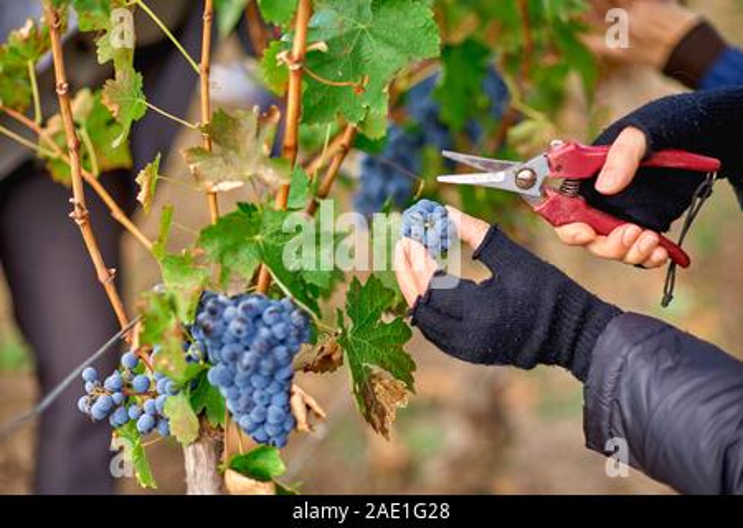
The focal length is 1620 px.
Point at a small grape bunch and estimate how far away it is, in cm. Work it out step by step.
Pixel: (253, 358)
Edges: (238, 296), (276, 446)
Size in pixels = sqrt((276 - 238)^2 + (446 - 296)^2) = 155 px
Real size ≈ 10.4 cm
Distance = focal length * real size / size in pixels = 1620 * 10.4 / 155 = 108.7 cm
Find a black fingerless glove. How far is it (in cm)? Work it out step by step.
Pixel: (514, 312)
Edges: (418, 301), (606, 324)
Size in pixels = sqrt((606 - 418)^2 + (324 - 301)^2) = 189 px
Real size ≈ 13.2 cm
Distance = focal length * real size / size in pixels = 1620 * 13.2 / 189 = 113.1 cm
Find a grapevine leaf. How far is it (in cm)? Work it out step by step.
Pixel: (375, 353)
Edges: (369, 278), (387, 436)
Size in pixels = sqrt((387 - 369)^2 + (436 - 278)^2) = 159 px
Real size ≈ 11.4 cm
Distance = focal length * real size / size in pixels = 1620 * 11.4 / 159 = 116.2 cm
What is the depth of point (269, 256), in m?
1.13
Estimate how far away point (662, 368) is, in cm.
106.8
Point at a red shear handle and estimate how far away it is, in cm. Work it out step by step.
Pixel: (596, 159)
Edges: (547, 157), (719, 160)
Size in pixels = sqrt((719 - 547)^2 + (160 - 157)^2) = 172 px
Real size ≈ 12.4 cm
Distance = focal length * real size / size in pixels = 1620 * 12.4 / 172 = 116.8 cm
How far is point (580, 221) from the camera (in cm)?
119.4
